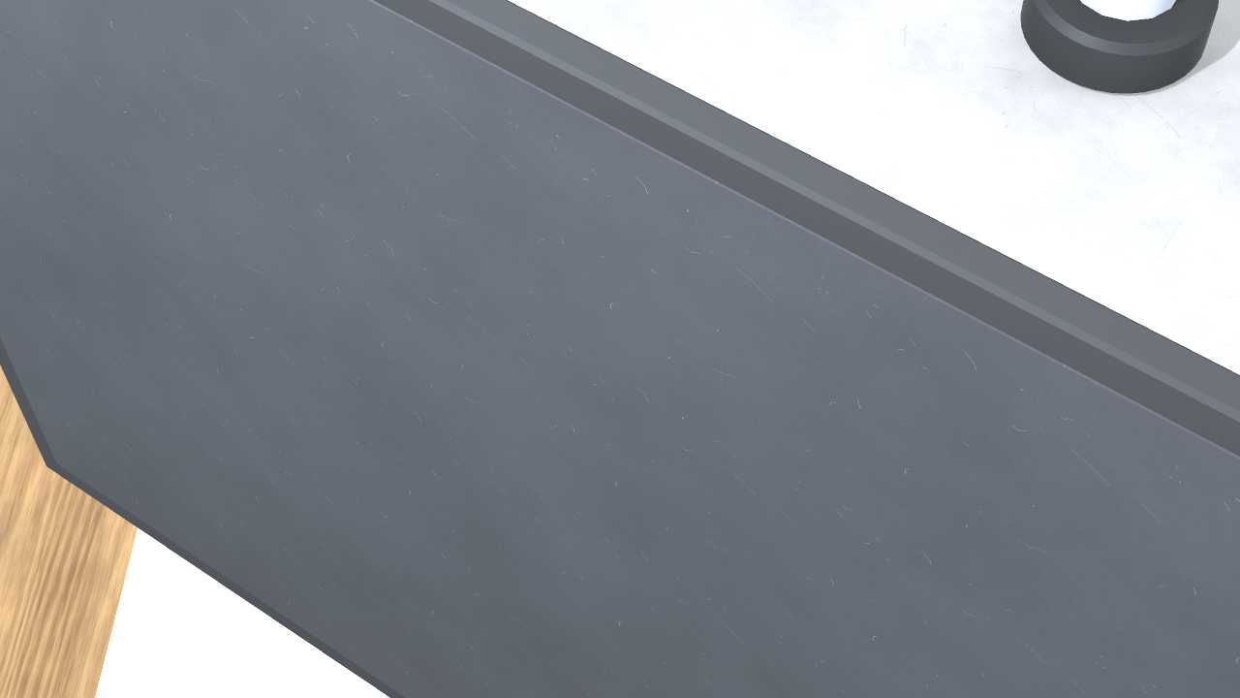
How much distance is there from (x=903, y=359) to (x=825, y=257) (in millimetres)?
24

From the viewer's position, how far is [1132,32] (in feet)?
3.25

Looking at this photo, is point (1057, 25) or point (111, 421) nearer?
point (111, 421)

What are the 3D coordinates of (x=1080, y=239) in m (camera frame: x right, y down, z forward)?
(0.216, -0.051, 0.962)

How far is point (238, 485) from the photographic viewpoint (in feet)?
2.02

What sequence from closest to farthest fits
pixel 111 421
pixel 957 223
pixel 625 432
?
pixel 625 432, pixel 111 421, pixel 957 223

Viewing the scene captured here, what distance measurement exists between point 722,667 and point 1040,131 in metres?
0.57

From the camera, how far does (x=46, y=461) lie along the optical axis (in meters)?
0.72

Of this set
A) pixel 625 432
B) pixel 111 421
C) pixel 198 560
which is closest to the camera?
pixel 625 432

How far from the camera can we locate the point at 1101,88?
1009mm

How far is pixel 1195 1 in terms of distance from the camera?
3.287ft

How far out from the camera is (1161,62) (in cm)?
99.4

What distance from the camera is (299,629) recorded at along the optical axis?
682mm

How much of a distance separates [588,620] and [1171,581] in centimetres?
20.2

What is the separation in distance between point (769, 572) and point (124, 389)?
253 mm

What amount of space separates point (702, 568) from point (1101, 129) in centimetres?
60.2

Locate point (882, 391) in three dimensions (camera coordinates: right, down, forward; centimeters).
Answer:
(4.7, 0.8, 36.6)

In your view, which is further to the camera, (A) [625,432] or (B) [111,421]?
(B) [111,421]

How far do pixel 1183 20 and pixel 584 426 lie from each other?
640 mm

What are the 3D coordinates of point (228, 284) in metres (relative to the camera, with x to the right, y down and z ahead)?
(-0.098, -0.016, 0.511)

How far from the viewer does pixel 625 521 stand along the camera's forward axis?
0.47 metres

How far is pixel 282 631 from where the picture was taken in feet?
2.79
